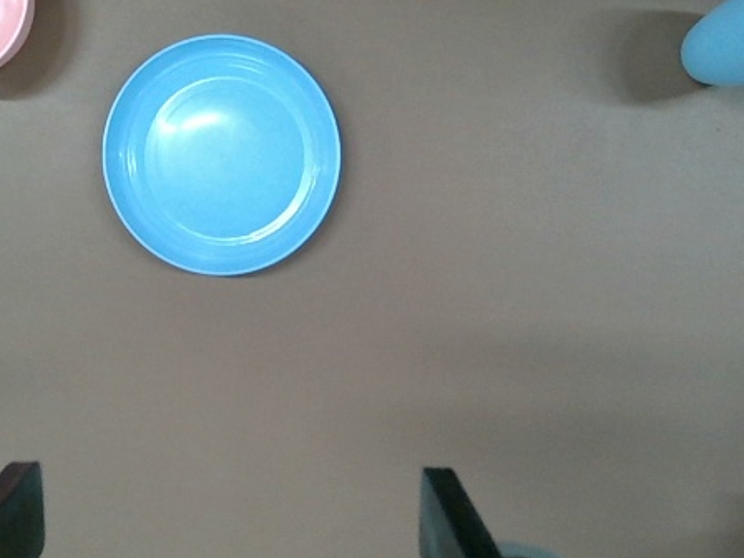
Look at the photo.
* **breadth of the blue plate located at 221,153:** 20 cm
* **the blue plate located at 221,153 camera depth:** 55 cm
